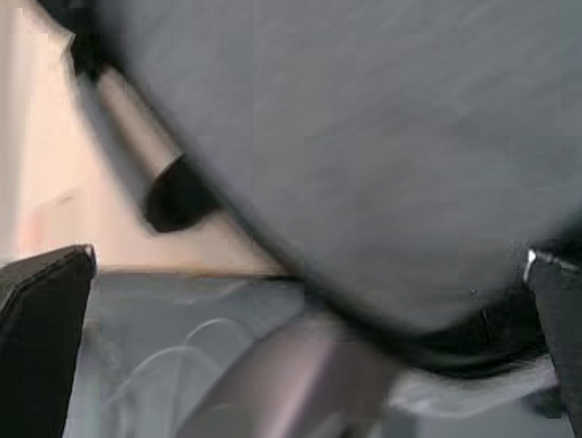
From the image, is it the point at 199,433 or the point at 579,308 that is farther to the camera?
the point at 199,433

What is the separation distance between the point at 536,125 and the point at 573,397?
0.150ft

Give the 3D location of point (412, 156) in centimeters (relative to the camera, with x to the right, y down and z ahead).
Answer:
(2.5, -1.3, 13.2)

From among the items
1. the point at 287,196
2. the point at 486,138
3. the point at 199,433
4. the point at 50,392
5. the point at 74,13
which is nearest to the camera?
the point at 50,392

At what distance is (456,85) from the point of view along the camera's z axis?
0.406ft

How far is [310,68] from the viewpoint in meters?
0.156

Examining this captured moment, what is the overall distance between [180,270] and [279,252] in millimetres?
72

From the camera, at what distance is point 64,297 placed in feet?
0.285

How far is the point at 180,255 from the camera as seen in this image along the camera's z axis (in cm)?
22.3

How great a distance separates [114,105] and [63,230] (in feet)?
0.253

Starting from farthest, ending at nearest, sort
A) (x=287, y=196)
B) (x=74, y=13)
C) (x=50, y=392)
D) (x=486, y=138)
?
(x=74, y=13) > (x=287, y=196) > (x=486, y=138) > (x=50, y=392)

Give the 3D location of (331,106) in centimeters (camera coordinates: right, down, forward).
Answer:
(0.9, -2.7, 15.2)

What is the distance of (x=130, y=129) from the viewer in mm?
246

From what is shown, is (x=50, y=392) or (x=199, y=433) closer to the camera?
(x=50, y=392)

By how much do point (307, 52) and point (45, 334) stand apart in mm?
102

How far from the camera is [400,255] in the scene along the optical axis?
13.3 cm

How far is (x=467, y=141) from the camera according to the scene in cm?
12.1

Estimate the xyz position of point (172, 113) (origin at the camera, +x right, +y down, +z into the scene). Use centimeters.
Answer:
(-3.7, -3.3, 19.4)

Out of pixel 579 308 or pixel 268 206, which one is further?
pixel 268 206

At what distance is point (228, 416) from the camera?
0.428 metres

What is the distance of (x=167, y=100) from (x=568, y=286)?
0.452 ft

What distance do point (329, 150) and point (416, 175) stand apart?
0.092 feet

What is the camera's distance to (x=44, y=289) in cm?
7.9
